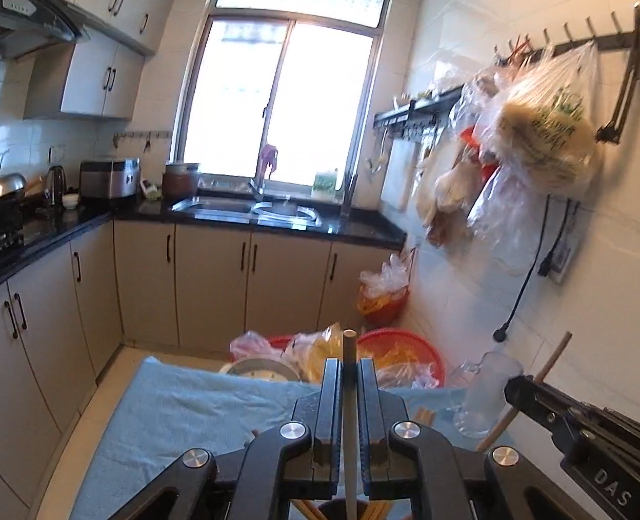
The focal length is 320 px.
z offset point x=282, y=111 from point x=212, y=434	1.41 m
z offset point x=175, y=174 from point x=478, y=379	1.13 m
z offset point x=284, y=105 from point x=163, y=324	0.29 m
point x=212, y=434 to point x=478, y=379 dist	0.44 m
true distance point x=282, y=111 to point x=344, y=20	0.77 m
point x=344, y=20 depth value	1.63 m
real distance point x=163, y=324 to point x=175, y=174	0.82 m
